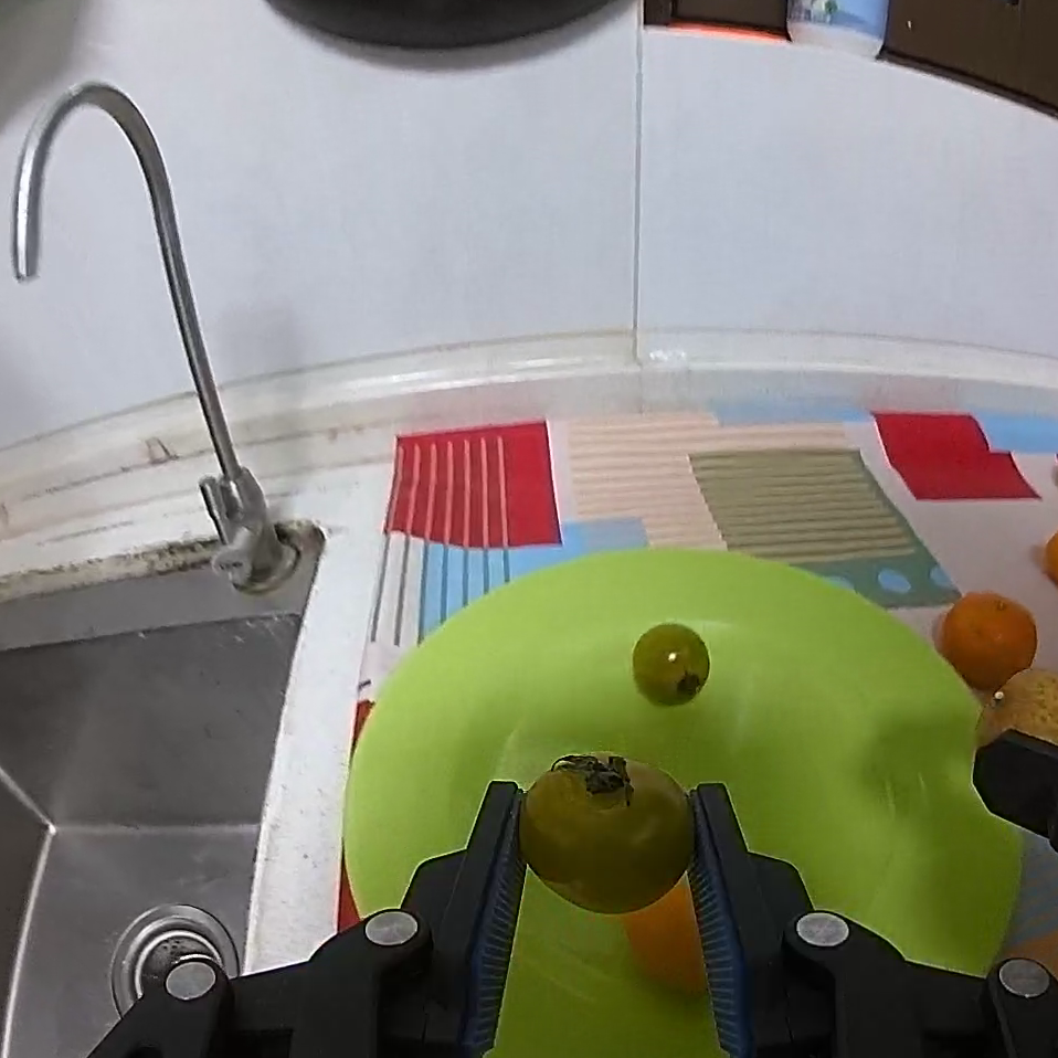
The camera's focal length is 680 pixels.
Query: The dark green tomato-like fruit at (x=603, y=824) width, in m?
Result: 0.03 m
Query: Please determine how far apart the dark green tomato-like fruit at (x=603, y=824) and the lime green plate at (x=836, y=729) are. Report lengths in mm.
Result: 158 mm
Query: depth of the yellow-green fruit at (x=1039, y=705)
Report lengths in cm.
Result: 12 cm
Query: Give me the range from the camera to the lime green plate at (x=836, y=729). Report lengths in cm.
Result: 23 cm
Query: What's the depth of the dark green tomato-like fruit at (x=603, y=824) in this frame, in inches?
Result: 4 in
